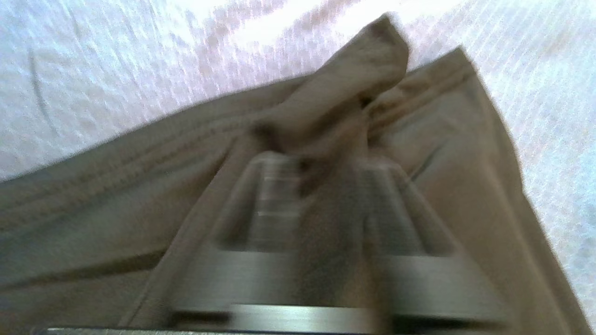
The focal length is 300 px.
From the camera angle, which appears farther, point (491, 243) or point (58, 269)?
point (491, 243)

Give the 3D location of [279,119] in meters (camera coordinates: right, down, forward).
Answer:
(-0.009, -0.024, 0.139)

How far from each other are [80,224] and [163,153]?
0.039 m

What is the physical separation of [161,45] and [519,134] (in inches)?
8.72

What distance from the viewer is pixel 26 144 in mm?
114

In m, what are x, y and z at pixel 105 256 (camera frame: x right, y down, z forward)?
(-0.071, 0.031, 0.111)

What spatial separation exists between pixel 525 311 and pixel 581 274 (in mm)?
59

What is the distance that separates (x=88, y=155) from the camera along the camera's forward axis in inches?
4.62

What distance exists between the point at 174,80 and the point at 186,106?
14 millimetres

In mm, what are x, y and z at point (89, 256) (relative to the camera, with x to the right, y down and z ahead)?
(-76, 31, 110)

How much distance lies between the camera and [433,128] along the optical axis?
6.69 inches

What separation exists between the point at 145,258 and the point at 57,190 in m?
0.041

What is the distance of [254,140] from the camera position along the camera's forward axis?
137mm

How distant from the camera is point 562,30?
0.744 ft

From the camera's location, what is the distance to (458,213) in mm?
163

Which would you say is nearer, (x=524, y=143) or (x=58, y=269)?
(x=58, y=269)

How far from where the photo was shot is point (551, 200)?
194mm

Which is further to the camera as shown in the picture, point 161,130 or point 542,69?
point 542,69

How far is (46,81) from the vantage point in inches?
4.72

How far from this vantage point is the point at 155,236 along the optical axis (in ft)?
0.385
